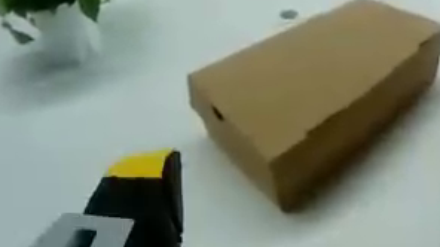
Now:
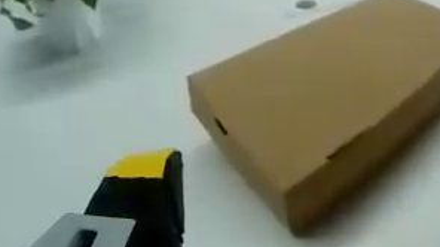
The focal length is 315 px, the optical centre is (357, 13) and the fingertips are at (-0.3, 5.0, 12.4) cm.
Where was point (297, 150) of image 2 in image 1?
[282, 127]
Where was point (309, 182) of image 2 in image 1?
[293, 154]
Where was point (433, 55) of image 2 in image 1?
[400, 50]
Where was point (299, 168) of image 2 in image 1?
[284, 142]
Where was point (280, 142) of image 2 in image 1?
[268, 122]
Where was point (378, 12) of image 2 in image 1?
[352, 17]
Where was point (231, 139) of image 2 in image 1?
[226, 123]
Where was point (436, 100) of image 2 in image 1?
[407, 89]
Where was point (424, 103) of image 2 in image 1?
[395, 91]
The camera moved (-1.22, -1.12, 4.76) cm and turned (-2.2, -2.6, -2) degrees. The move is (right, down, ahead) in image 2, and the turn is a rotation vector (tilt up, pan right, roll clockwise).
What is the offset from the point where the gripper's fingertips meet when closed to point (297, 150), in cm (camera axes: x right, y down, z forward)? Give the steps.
In image 1: (282, 127)
Lens distortion: significant, but it mostly cancels in the depth
With the camera's turn undone = (282, 127) rotated by (2.2, 2.6, 2) degrees = (294, 110)
Disparity in y = 110 - 150 = -40 px
Pixels from centre = 110 - 13 = 97 px
Depth = (focal length · move down - pixels from centre · move ahead) / disparity = (315 · (-1.12) - 97 · 4.76) / (-40) = (-352.8 - 461.72) / (-40) = -814.52 / (-40) = 20.4 cm
Right of the camera ≈ -4.3 cm
Down from the camera ≈ 9.6 cm
Offset = (right, down, depth) - fingertips = (-4.3, 9.6, 20.4) - (-0.3, 5.0, 12.4) = (-4.0, 4.6, 8.0) cm
Between the fingers? no
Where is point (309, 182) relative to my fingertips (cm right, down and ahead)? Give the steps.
In image 1: (293, 154)
Lens distortion: too large to triangulate
Depth ≈ 18.7 cm
Right of the camera ≈ -3.2 cm
Down from the camera ≈ 11.3 cm
Offset = (right, down, depth) - fingertips = (-3.2, 11.3, 18.7) - (-0.3, 5.0, 12.4) = (-2.9, 6.3, 6.3) cm
Between the fingers? no
